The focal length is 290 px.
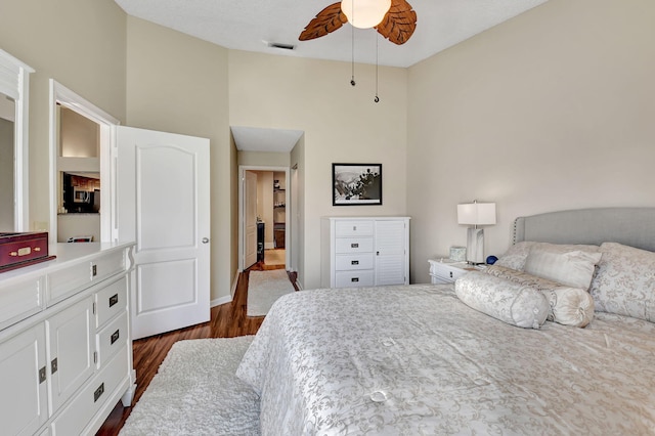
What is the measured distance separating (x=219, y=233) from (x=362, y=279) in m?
1.86

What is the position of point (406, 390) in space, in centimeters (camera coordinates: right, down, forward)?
(23, 49, 84)

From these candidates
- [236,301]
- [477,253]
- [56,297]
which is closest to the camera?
[56,297]

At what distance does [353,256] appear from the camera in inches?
140

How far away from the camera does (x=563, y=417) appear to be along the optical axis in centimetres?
74

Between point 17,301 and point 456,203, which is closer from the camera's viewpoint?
point 17,301

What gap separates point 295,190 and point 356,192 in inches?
65.1

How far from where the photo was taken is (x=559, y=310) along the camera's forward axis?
4.53 ft

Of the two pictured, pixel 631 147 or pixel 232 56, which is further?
pixel 232 56

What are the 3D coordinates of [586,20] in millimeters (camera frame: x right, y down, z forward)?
(1850, -1405, 2098)

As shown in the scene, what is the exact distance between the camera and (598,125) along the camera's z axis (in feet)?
6.65

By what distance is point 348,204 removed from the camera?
4008 mm

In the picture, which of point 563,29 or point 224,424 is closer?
point 224,424

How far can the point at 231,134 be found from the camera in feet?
13.1

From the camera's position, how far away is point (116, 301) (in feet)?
5.57

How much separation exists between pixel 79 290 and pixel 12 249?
0.35m

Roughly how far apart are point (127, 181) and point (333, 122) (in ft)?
8.07

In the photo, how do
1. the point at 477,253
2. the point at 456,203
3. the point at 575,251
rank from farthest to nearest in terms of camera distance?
the point at 456,203
the point at 477,253
the point at 575,251

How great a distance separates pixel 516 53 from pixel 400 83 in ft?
5.50

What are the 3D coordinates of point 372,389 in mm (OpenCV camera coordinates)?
(128, 494, 848)

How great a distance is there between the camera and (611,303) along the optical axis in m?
1.53

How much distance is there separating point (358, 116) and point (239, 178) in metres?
2.59

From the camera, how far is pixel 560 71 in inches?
89.0
